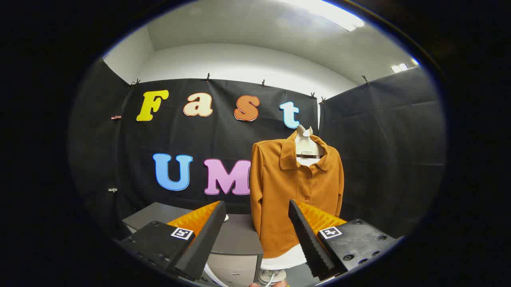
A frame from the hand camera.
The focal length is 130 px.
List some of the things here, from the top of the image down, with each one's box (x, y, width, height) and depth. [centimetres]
- black curtain: [117, 79, 200, 139]; 92.3 cm
- orange jacket: [250, 131, 94, 127]; 45.0 cm
- blue letter U: [153, 153, 40, 38]; 75.2 cm
- purple letter M: [204, 159, 47, 36]; 95.1 cm

